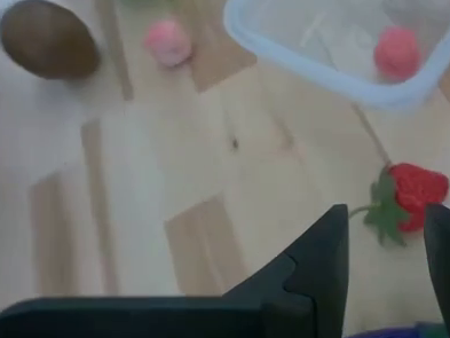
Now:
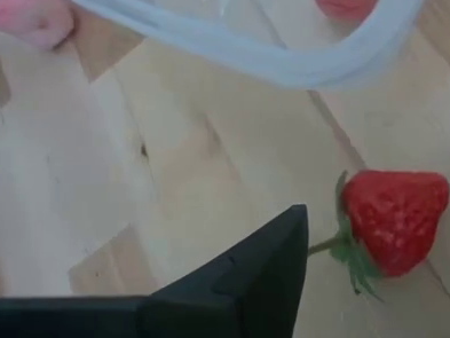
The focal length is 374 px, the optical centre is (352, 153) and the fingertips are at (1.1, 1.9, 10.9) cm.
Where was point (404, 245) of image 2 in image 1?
[421, 211]
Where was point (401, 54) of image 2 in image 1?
[426, 102]
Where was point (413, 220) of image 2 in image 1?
[428, 197]
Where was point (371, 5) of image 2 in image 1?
[410, 69]
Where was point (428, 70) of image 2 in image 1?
[441, 112]
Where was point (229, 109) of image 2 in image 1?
[303, 122]
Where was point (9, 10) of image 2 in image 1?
[160, 39]
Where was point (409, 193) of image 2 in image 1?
[425, 177]
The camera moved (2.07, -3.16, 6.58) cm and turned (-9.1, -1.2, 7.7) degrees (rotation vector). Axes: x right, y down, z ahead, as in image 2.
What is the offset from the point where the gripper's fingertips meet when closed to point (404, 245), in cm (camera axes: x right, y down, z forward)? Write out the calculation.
Same point in image 1: (421, 211)
Lens distortion: small
Without the rotation = (421, 211) rotated by (9.1, 1.2, -7.7) degrees = (432, 141)
Shift in y = 141 - 245 = -104 px
Pixels from centre = 141 - 153 = -12 px
Depth = (focal length × move down - pixels from centre × move ahead) / shift = (374 × (-3.16) - (-12) × 6.58) / (-104) = (-1181.84 - (-78.96)) / (-104) = -1102.88 / (-104) = 10.6 cm
Right of the camera = (x - centre x) × depth / focal length = (404 - 352) × 10.6 / 374 = 1.5 cm
Down from the camera = (y - centre y) × depth / focal length = (245 - 153) × 10.6 / 374 = 2.6 cm
Offset = (right, down, depth) - fingertips = (1.5, 2.6, 10.6) - (1.1, 1.9, 10.9) = (0.4, 0.7, -0.3) cm
Would the fingertips close on that exact spot? yes
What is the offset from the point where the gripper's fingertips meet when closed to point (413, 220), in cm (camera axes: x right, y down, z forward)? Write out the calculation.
Same point in image 1: (428, 197)
Lens distortion: small
Without the rotation = (428, 197) rotated by (9.1, 1.2, -7.7) degrees = (437, 127)
Shift in y = 127 - 220 = -93 px
Pixels from centre = 127 - 153 = -26 px
Depth = (focal length × move down - pixels from centre × move ahead) / shift = (374 × (-3.16) - (-26) × 6.58) / (-93) = (-1181.84 - (-171.08)) / (-93) = -1010.76 / (-93) = 10.9 cm
Right of the camera = (x - centre x) × depth / focal length = (413 - 352) × 10.9 / 374 = 1.8 cm
Down from the camera = (y - centre y) × depth / focal length = (220 - 153) × 10.9 / 374 = 2.0 cm
Offset = (right, down, depth) - fingertips = (1.8, 2.0, 10.9) - (1.1, 1.9, 10.9) = (0.7, 0.1, 0.0) cm
Would the fingertips close on that exact spot? yes
